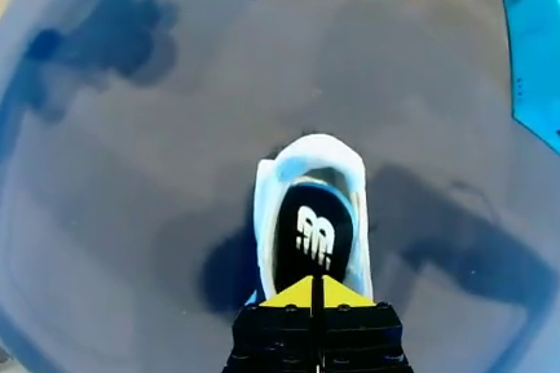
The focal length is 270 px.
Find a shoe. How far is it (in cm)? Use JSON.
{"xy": [309, 190], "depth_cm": 17.3}
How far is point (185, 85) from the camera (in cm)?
24.8
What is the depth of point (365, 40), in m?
0.293
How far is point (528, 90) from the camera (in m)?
0.310
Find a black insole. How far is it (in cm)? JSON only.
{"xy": [313, 235], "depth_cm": 17.8}
